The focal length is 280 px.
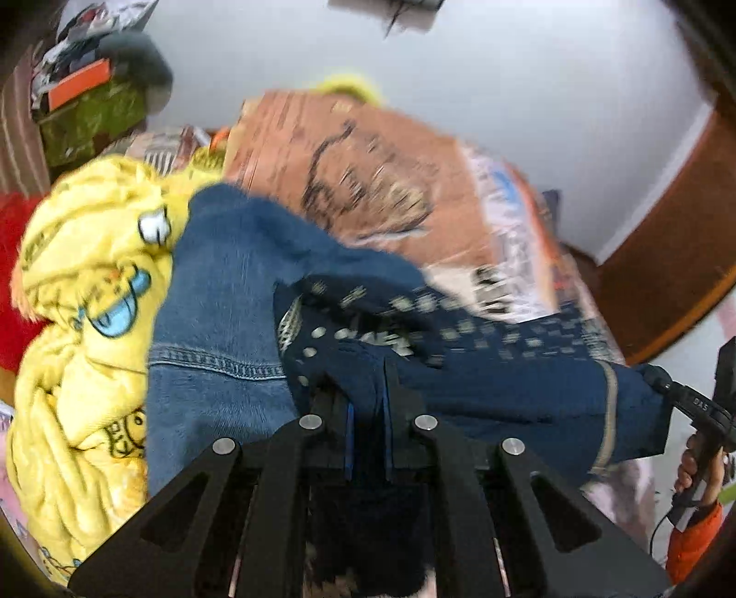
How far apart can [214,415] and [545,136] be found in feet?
5.314

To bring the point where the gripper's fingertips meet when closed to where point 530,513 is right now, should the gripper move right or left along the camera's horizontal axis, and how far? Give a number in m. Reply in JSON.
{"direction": "right", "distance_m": 0.036}

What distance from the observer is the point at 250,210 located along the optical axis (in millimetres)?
220

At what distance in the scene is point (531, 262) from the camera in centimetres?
42.3

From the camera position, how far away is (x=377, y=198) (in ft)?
1.324

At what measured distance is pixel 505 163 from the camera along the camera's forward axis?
0.576 meters

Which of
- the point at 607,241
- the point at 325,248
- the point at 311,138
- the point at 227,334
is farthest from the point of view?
the point at 607,241

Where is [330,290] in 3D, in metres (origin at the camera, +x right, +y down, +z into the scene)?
(-0.026, -0.004, 0.189)

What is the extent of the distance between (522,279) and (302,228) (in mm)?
323

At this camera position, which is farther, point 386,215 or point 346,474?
point 386,215

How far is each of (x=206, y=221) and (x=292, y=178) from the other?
0.156 metres

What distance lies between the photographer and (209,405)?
0.436 feet

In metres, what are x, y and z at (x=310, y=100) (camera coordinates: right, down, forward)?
(-0.103, -0.338, 0.395)

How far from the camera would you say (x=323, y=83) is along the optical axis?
933 mm

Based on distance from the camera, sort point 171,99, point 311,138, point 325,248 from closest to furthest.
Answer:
point 325,248 < point 311,138 < point 171,99

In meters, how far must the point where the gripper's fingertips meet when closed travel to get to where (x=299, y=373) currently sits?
0.062

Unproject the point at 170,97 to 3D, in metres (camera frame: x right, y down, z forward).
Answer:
(-0.957, -0.953, 0.842)

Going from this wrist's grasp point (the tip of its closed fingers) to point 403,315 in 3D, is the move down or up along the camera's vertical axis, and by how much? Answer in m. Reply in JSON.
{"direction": "up", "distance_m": 0.022}

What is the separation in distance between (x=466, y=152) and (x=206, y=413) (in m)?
0.638

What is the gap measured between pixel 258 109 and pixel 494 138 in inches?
47.74

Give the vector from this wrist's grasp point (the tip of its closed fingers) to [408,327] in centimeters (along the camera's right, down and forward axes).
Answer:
(2.6, -1.4, 5.5)

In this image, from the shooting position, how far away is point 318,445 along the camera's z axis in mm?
72

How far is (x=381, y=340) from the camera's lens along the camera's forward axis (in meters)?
0.187

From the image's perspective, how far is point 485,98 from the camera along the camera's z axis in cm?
96.2

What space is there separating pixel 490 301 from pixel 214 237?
0.313 meters

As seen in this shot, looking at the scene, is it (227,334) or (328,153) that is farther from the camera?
(328,153)

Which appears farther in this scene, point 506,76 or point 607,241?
point 607,241
